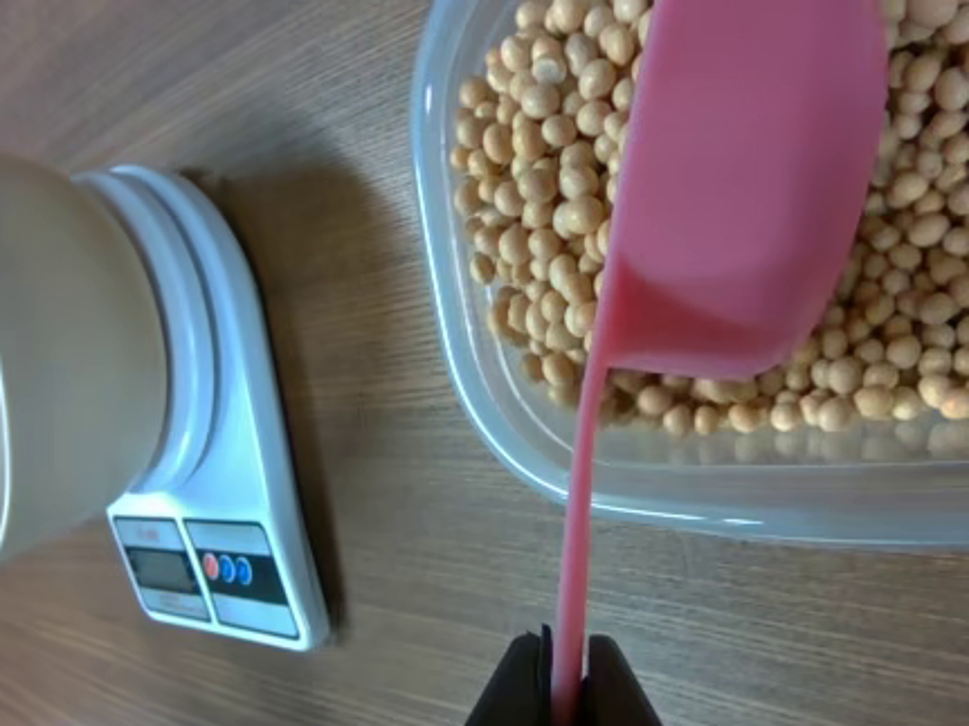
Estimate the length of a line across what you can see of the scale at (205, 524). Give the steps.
Actual size ~ 21.5 cm
Opposite edges: (131, 166), (233, 636)
Size in the image = sqrt((233 - 131)**2 + (636 - 166)**2) = 481 px
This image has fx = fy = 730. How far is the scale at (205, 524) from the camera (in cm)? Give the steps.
Distance = focal length * actual size / size in the image = 730 * 21.5 / 481 = 32.6 cm
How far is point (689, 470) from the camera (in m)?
0.137
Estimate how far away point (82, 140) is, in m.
0.380
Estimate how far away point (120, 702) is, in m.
0.471
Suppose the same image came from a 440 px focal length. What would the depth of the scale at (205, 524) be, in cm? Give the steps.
Distance = focal length * actual size / size in the image = 440 * 21.5 / 481 = 19.7 cm
